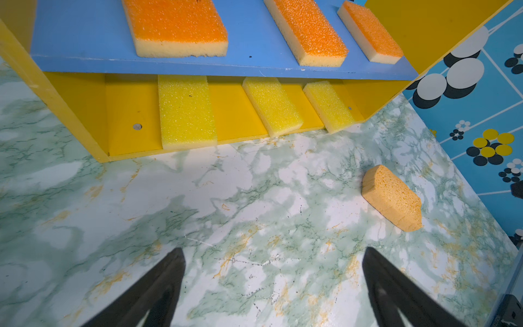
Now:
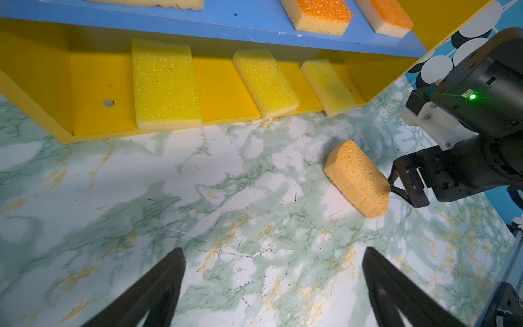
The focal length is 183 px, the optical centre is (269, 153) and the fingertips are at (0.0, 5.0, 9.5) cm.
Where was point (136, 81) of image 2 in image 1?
[161, 108]
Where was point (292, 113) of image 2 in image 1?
[296, 131]
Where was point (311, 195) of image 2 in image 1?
[315, 207]
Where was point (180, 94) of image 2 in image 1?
[199, 118]
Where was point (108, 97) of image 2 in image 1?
[136, 121]
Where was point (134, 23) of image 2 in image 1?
[172, 70]
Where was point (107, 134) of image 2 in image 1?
[136, 154]
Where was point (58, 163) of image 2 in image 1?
[95, 180]
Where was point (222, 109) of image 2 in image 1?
[234, 129]
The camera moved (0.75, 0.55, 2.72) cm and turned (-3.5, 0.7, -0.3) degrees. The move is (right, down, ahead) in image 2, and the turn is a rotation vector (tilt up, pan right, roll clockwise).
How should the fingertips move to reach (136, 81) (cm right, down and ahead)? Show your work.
Same point in image 1: (161, 108)
Lens distortion: small
With the camera's turn undone = (161, 108) rotated by (3.5, -0.7, 0.3) degrees = (156, 95)
Shift in x = 156 - 136 = 20 px
Pixels from centre = 156 - 269 = -113 px
Depth = (focal length · move right - pixels from centre · move ahead) / shift = (183 · 0.75 - (-113) · 2.72) / 20 = (137.25 - (-307.36)) / 20 = 444.61 / 20 = 22.2 cm
Right of the camera ≈ -16.3 cm
Down from the camera ≈ -8.2 cm
From the fingertips = (right, down, depth) - fingertips = (-16.3, -8.2, 22.2) - (0.0, 5.0, 9.5) = (-16.3, -13.2, 12.7) cm
If I closed now, would that point be between the fingertips? no
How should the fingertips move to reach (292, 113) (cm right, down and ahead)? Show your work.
Same point in image 1: (296, 131)
Lens distortion: small
With the camera's turn undone = (296, 131) rotated by (3.5, -0.7, 0.3) degrees = (294, 120)
Shift in y = 120 - 113 = 7 px, too small to triangulate
Depth ≈ 32.8 cm
Right of the camera ≈ 4.0 cm
Down from the camera ≈ -6.7 cm
From the fingertips = (right, down, depth) - fingertips = (4.0, -6.7, 32.8) - (0.0, 5.0, 9.5) = (4.0, -11.7, 23.3) cm
If I closed now, would that point be between the fingertips? no
